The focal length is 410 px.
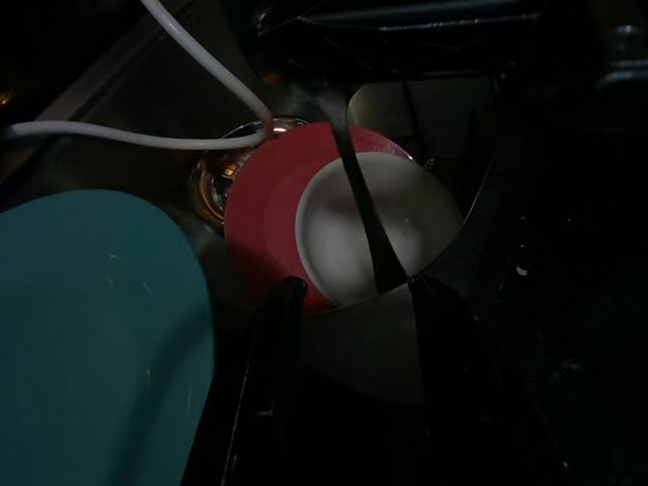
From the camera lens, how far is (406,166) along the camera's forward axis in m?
0.339

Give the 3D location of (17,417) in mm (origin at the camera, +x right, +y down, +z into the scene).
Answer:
(-124, 73, 163)

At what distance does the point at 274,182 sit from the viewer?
0.389 meters

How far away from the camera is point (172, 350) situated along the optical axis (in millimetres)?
150

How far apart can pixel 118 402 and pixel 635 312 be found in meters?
0.168

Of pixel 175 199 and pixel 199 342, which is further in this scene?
pixel 175 199

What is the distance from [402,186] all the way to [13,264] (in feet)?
0.817

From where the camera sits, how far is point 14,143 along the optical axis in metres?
0.325

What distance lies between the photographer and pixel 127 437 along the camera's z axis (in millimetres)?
148

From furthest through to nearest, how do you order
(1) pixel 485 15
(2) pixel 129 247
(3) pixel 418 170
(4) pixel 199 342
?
(3) pixel 418 170 → (2) pixel 129 247 → (4) pixel 199 342 → (1) pixel 485 15

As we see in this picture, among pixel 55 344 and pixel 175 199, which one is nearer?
pixel 55 344

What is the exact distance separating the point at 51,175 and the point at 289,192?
0.200 meters

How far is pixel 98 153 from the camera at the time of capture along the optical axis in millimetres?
369

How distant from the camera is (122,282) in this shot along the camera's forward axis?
0.182 m

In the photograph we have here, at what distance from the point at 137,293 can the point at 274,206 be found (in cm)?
21.5

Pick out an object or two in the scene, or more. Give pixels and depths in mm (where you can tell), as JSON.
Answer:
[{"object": "red plate", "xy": [263, 218], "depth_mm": 382}, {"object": "white dish", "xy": [390, 226]}]

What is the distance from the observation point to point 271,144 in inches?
15.70

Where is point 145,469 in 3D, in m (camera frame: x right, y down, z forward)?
(-0.060, 0.078, 0.135)
